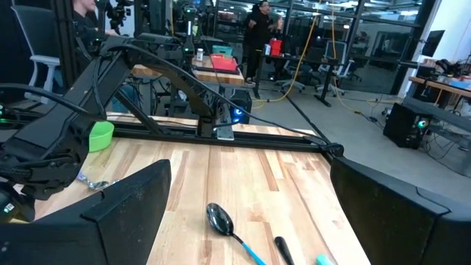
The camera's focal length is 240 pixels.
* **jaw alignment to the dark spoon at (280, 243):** right 6.9 centimeters, then down 26.8 centimeters
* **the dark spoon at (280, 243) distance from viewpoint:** 41.0 centimeters
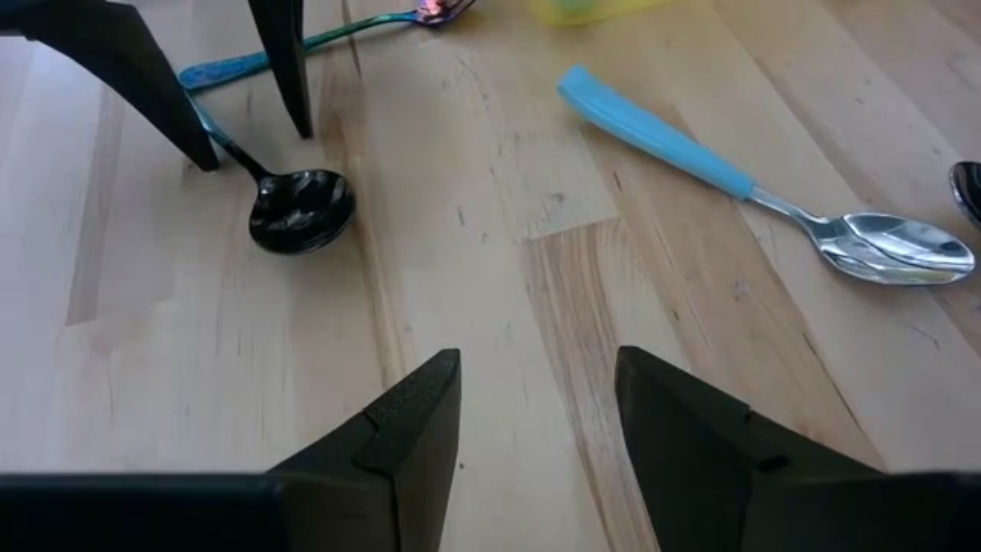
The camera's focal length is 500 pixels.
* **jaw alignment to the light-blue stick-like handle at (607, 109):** right 3.5 centimeters, then up 5.2 centimeters
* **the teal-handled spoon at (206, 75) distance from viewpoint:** 24.7 centimeters
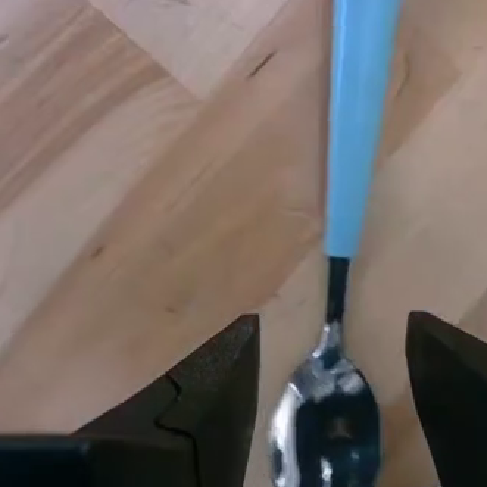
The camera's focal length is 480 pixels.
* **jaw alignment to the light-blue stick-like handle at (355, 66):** right 0.4 centimeters, then up 5.7 centimeters
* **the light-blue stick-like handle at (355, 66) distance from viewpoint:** 10.6 centimeters
